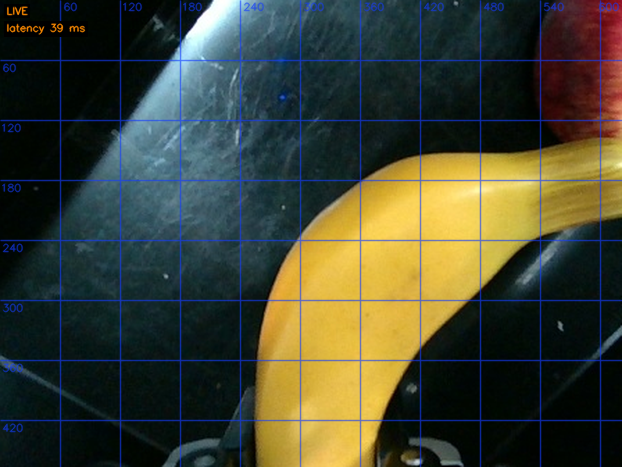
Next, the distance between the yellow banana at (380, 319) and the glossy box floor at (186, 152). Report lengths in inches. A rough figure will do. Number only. 4
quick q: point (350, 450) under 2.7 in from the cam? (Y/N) N
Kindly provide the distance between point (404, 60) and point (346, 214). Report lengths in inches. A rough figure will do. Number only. 4
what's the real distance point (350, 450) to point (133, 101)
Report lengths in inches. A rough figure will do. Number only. 5
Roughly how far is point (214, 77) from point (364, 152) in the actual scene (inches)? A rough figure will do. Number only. 2
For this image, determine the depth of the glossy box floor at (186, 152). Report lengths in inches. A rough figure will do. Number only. 7
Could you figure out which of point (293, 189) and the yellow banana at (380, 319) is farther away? point (293, 189)
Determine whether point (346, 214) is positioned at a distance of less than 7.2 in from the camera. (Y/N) Y
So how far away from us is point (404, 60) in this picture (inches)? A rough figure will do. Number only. 7
